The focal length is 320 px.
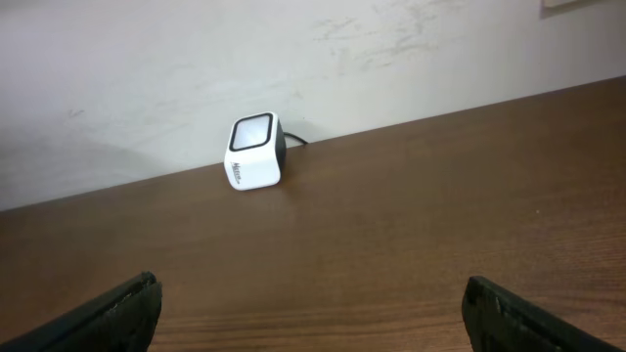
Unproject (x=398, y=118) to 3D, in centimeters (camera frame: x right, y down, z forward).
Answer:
(16.9, -10.7, 60.5)

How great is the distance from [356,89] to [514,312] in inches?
21.53

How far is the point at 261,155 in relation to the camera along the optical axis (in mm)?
501

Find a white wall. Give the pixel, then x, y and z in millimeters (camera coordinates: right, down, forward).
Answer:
[197, 59], at (-206, -211, 574)

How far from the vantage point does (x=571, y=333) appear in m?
0.06

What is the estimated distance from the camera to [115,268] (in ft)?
1.44

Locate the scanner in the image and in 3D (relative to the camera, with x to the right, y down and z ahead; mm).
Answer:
[255,154], at (-86, -33, 504)

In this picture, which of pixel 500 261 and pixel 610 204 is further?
pixel 610 204

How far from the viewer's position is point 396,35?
1.757ft

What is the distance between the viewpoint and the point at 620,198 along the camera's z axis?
0.31 meters

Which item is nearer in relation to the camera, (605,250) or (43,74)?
(605,250)

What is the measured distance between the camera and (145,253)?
0.45 m

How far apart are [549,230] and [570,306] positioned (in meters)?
0.09

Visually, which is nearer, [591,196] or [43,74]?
[591,196]

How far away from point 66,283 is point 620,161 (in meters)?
0.72

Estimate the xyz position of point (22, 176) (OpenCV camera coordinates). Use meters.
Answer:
(-0.661, 0.003, 0.723)

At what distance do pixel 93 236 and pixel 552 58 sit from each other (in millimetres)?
839

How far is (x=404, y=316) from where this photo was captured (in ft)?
0.87

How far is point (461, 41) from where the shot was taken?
1.750ft
